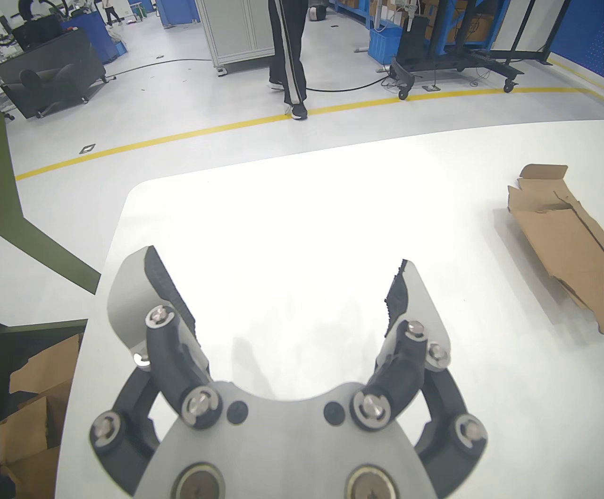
From the lens, the spot at pixel (279,144) is about 1.60m away.
In camera coordinates, the spot at pixel (62,125) has a depth of 2.32m.
Seen from the camera, the spot at pixel (381,43) lies at a depth of 2.16m.
From the lens, the spot at pixel (219,151) is about 1.64m away.
From the spot at pixel (160,51) to the spot at pixel (62,125) it is 2.16m.
